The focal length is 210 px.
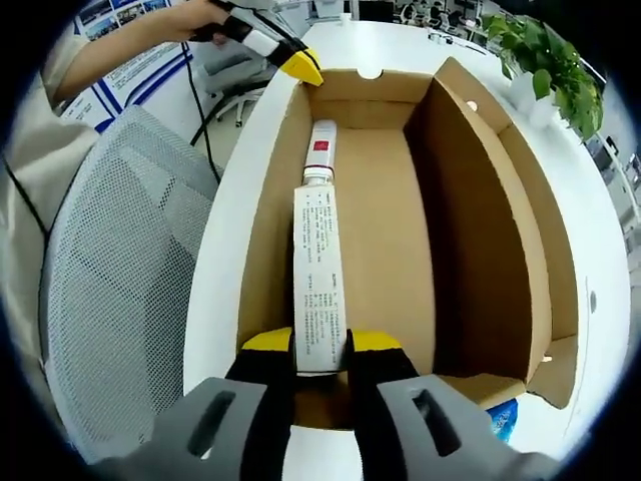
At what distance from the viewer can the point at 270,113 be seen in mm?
298

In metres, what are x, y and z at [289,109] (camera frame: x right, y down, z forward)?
(-0.027, -0.107, 0.154)

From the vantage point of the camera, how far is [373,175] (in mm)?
212

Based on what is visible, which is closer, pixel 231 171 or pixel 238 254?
pixel 238 254

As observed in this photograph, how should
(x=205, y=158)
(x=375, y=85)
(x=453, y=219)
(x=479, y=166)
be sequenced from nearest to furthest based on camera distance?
(x=479, y=166) → (x=453, y=219) → (x=375, y=85) → (x=205, y=158)

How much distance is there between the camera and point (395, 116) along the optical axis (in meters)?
0.22

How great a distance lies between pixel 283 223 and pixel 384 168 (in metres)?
0.13

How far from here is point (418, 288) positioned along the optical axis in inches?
6.38

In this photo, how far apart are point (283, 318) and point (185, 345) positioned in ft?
0.41

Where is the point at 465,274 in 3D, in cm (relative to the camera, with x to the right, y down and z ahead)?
(11.5, 3.0, 13.9)

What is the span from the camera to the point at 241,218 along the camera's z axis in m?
0.21

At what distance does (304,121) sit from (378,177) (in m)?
0.10

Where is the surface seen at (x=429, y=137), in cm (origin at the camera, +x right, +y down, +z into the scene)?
(12.3, -11.3, 19.9)

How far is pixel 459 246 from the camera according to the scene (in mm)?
151

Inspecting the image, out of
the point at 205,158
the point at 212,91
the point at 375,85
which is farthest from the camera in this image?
the point at 212,91

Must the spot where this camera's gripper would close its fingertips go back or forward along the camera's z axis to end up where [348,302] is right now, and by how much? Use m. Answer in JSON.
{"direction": "forward", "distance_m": 0.037}

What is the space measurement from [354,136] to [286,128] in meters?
0.12

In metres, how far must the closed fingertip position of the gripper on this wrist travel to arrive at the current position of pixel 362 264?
0.06

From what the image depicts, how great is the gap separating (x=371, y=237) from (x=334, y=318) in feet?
0.32

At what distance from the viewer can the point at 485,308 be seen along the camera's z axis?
0.352ft

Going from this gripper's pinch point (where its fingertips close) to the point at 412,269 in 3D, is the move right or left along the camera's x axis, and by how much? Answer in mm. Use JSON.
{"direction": "right", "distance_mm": 67}

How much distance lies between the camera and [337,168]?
0.722 feet

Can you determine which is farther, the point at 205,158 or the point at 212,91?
the point at 212,91

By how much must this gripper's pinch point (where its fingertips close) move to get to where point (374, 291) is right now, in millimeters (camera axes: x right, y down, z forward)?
(32, -11, 38)

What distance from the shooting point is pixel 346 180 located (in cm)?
21.3

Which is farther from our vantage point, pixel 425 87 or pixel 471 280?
pixel 425 87

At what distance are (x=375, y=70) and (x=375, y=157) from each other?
0.31 metres
